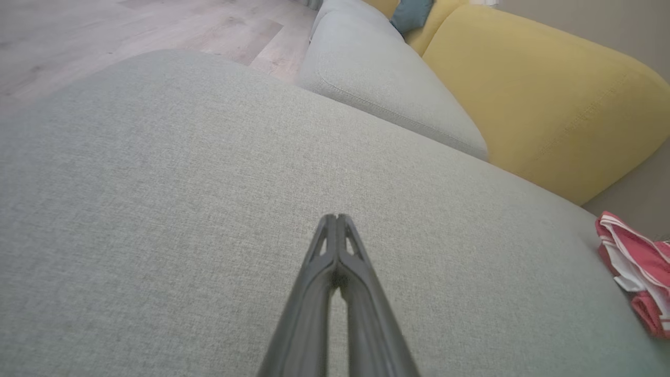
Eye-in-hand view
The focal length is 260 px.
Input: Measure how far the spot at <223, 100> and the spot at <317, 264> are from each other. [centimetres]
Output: 28.8 cm.
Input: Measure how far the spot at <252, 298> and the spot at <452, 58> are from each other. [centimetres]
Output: 134.6 cm.
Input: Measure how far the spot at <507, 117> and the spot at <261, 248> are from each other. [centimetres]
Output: 84.5 cm.
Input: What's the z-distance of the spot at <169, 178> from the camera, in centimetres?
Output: 19.6 cm.
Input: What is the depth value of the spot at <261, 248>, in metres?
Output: 0.185 m.
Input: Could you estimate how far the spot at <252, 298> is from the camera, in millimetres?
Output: 164 mm.
